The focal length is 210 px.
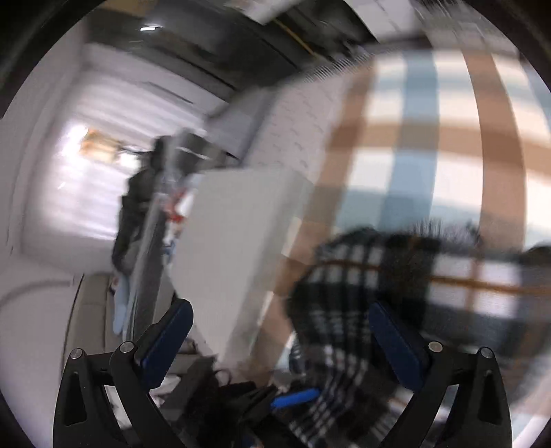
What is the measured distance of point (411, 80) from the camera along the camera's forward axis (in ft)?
0.70

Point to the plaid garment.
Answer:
[362, 293]

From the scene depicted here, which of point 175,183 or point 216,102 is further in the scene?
point 216,102

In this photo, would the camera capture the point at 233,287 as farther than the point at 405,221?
Yes

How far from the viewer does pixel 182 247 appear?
0.58m

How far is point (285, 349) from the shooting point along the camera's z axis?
0.28 meters

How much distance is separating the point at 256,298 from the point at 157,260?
4.493 ft

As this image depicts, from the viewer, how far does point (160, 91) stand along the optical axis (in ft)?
6.77

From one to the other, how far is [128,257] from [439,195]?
214.2cm

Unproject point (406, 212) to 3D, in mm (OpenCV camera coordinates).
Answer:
(138, -29, 205)

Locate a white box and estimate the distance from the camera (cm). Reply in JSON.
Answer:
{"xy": [240, 241], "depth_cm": 36.2}

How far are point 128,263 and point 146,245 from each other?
548 mm

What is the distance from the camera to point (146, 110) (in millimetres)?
2133

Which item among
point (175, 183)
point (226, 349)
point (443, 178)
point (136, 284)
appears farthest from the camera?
point (136, 284)

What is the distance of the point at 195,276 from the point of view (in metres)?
0.46

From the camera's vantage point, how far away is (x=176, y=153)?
1.36m

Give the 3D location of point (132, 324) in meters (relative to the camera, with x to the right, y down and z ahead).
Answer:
(-1.207, 0.692, 1.325)

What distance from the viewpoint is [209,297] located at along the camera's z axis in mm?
392
